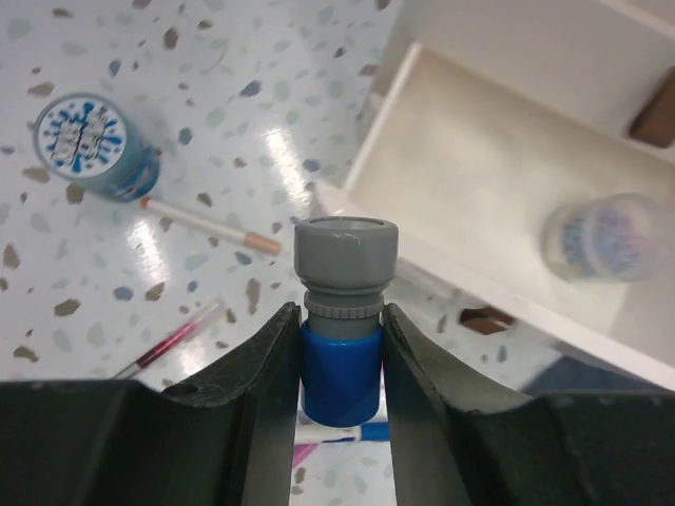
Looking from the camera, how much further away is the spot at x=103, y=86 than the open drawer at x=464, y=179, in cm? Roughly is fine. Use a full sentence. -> The difference in camera distance, the spot at x=103, y=86 minus the open drawer at x=464, y=179, is 5 centimetres.
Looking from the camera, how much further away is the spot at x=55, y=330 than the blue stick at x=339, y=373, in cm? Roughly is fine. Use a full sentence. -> The difference in camera distance, the spot at x=55, y=330 minus the blue stick at x=339, y=373, is 22 centimetres.
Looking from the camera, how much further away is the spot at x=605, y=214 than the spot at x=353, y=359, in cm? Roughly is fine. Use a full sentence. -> The difference in camera distance, the spot at x=605, y=214 minus the spot at x=353, y=359, is 15 centimetres.
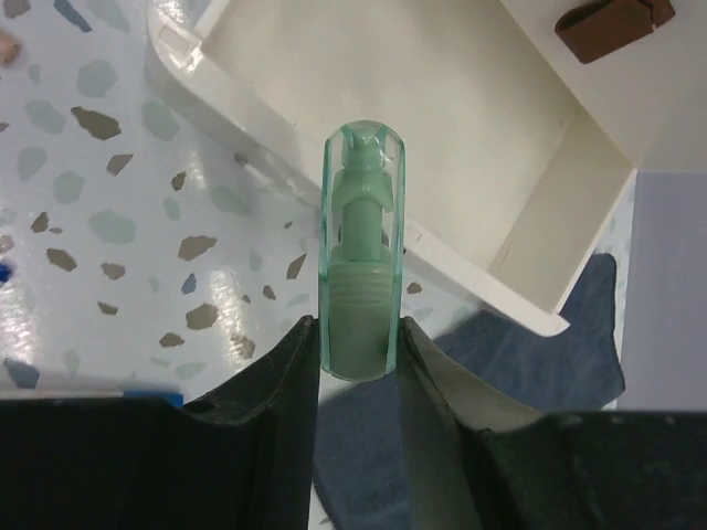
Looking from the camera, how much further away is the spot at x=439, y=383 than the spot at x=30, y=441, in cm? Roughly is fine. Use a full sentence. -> The difference in camera distance, the spot at x=439, y=383 minus the spot at x=30, y=441, is 5 centimetres.
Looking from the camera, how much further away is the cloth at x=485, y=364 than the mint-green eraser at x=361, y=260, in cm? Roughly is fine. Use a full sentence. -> The difference in camera distance, the cloth at x=485, y=364 minus the mint-green eraser at x=361, y=260, is 21 centimetres.
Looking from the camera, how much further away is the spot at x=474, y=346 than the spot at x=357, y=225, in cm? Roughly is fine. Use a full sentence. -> The difference in camera distance, the spot at x=474, y=346 minus the spot at x=357, y=225, is 21 centimetres.
